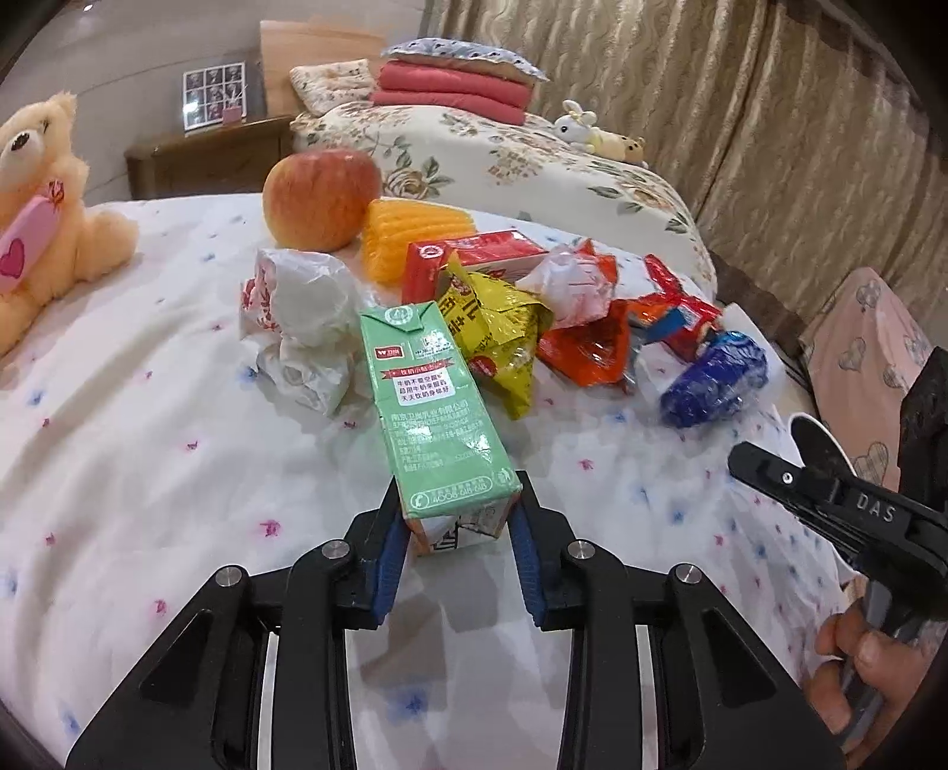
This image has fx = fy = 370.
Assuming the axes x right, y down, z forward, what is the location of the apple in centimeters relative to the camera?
(-8.8, -12.5, 20.6)
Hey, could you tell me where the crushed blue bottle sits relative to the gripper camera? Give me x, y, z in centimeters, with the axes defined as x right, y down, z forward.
(14.4, -0.5, 16.5)
